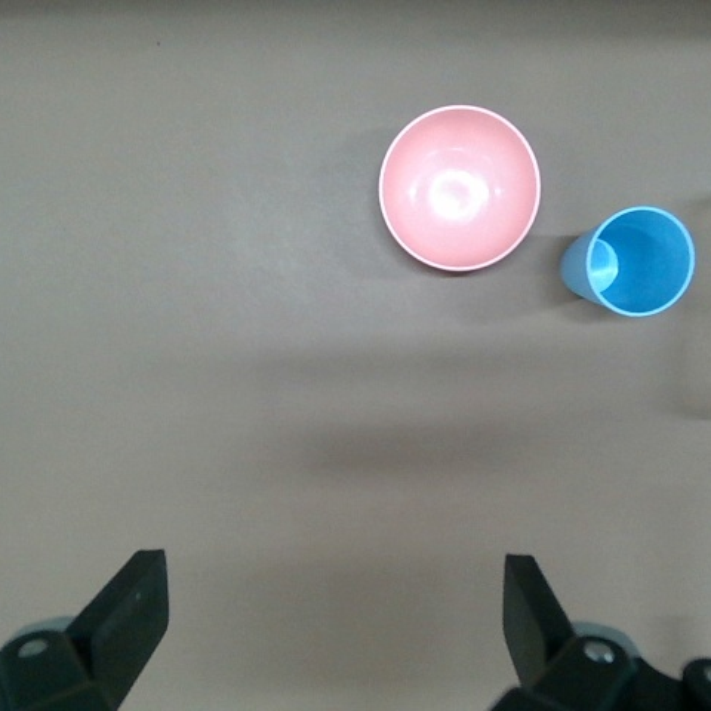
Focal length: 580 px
How far to go forward till I'm level with the pink bowl near (x=458, y=185)? Give it in centimeters.
37.9 cm
What vertical offset, in the gripper frame, lies between the pink bowl near (x=458, y=185) and the gripper's approach axis? Give it in centimeters.
17.3 cm up
What side-to-side motion aligns the claw with the pink bowl near (x=458, y=185)? Give it in centimeters.
8.7 cm to the right
